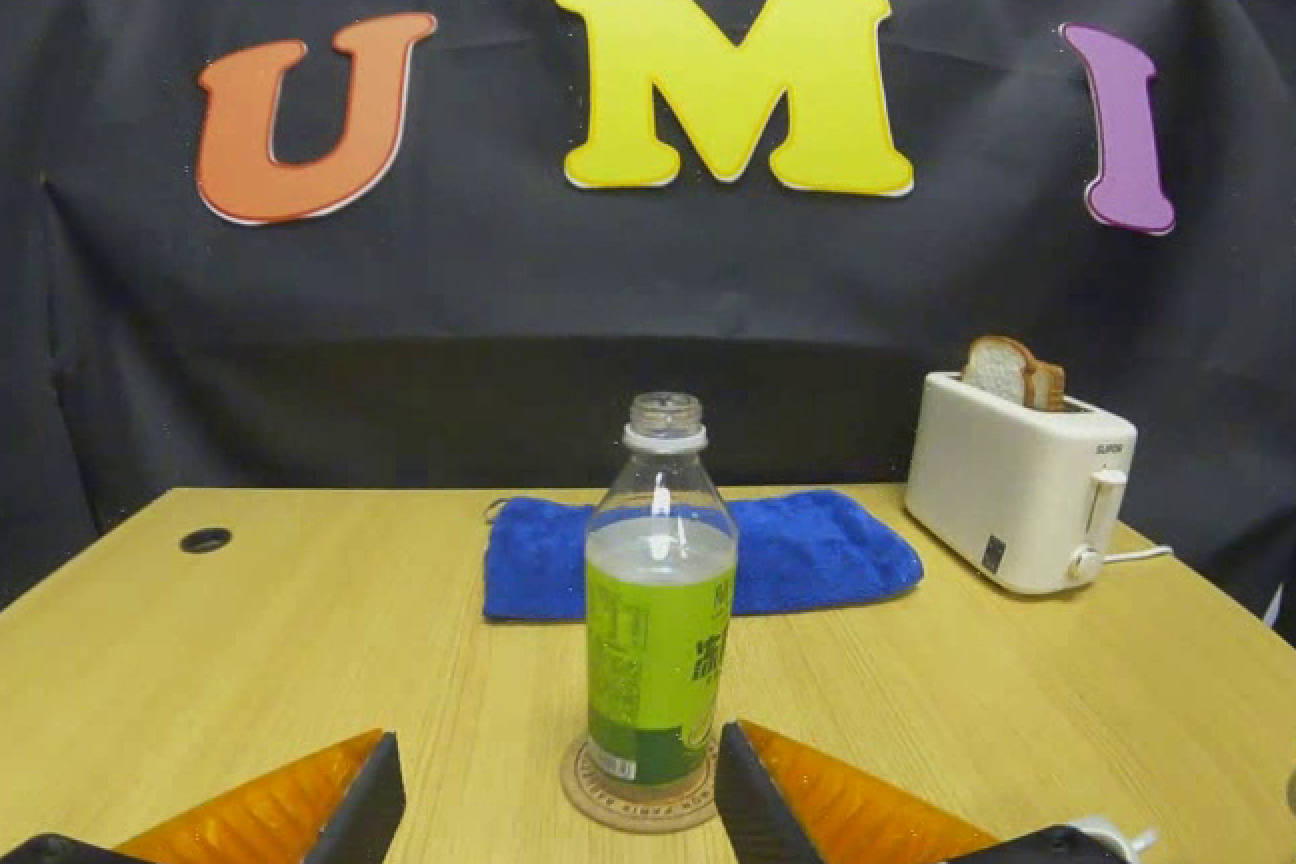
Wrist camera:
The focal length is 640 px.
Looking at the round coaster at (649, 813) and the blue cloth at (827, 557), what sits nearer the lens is the round coaster.
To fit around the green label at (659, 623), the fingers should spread 50mm.
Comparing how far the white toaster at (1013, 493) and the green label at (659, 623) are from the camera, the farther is the white toaster.
